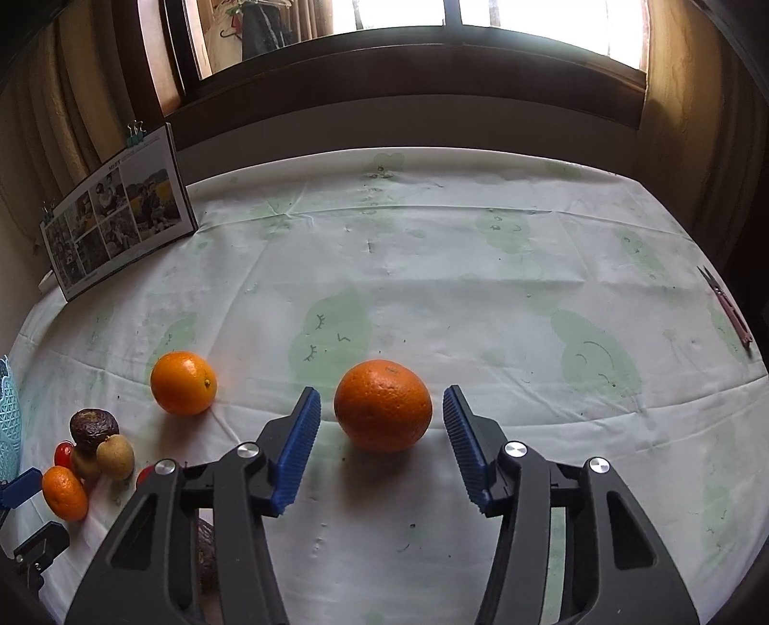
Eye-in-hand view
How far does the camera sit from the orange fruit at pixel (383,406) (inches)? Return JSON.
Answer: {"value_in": 4.0}
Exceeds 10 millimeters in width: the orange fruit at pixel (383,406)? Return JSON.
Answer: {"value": true}
